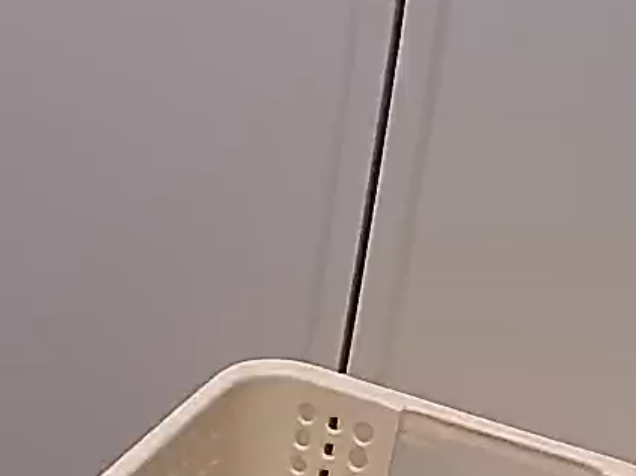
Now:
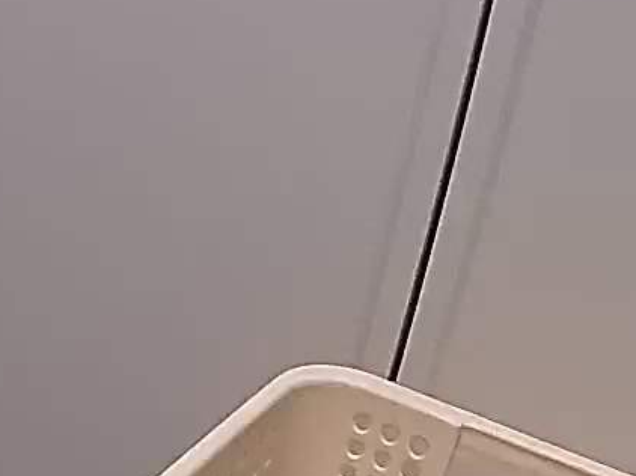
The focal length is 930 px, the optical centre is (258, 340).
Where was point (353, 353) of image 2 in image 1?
[301, 343]
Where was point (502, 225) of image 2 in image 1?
[436, 208]
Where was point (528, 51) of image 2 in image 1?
[446, 34]
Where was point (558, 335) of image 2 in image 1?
[502, 313]
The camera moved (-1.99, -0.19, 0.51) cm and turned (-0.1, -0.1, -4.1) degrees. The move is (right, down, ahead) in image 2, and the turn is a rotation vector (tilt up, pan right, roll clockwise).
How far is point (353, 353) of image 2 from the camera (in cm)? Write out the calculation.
Same point in image 1: (301, 343)
Lens distortion: small
With the camera's turn undone = (301, 343) rotated by (0.1, 0.1, 4.1) degrees = (302, 345)
Parallax in x = 302 - 353 = -51 px
Pixels from centre = 302 - 258 = 44 px
Depth = (focal length · move right - pixels from centre · move ahead) / parallax = (930 · (-1.99) - 44 · 0.51) / (-51) = (-1850.7 - 22.44) / (-51) = -1873.14 / (-51) = 36.7 cm
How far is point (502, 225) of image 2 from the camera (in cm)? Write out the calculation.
Same point in image 1: (436, 208)
Lens distortion: too large to triangulate
Depth by eye ≈ 32.7 cm
